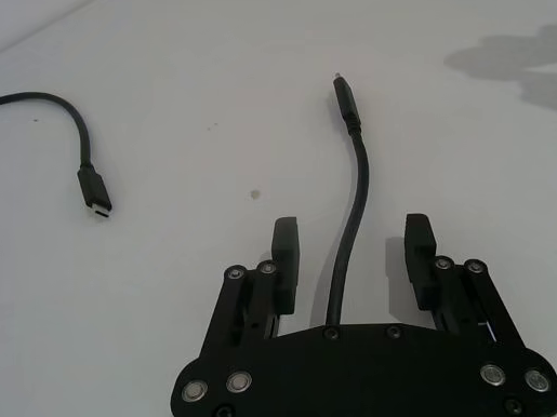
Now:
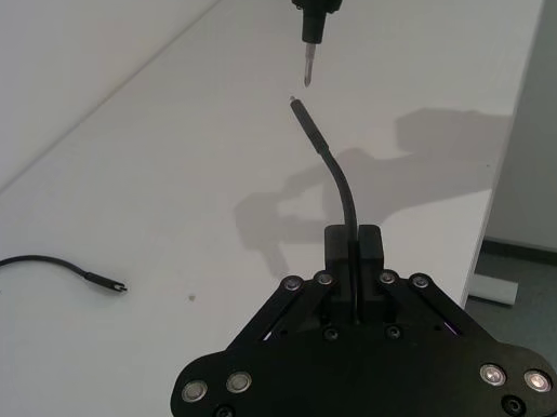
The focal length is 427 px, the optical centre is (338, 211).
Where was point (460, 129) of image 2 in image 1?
out of view
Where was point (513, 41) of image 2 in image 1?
out of view
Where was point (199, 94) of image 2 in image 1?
out of view
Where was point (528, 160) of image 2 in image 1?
out of view
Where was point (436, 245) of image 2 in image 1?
out of view
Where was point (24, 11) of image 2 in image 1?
out of view
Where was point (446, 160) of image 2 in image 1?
out of view
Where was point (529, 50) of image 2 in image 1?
out of view
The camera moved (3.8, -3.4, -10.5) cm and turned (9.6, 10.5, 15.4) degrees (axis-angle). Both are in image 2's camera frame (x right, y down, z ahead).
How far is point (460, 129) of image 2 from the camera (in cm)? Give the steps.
In image 1: out of view, so can't triangulate
Depth ≈ 36.6 cm
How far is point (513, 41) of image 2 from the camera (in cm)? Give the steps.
In image 1: out of view, so can't triangulate
Depth ≈ 45.3 cm
